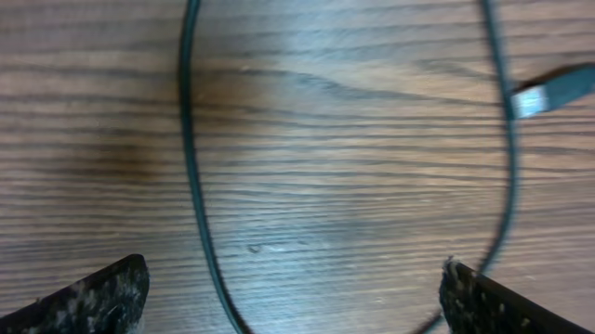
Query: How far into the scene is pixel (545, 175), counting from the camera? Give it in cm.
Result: roughly 15.4 cm
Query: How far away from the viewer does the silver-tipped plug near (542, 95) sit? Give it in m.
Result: roughly 0.138 m
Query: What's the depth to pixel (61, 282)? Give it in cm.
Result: roughly 12.7 cm
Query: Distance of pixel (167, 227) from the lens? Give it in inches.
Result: roughly 5.1 in
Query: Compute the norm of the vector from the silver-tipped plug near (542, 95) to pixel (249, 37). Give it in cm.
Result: roughly 13.4 cm
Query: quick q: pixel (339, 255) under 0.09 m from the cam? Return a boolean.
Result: false
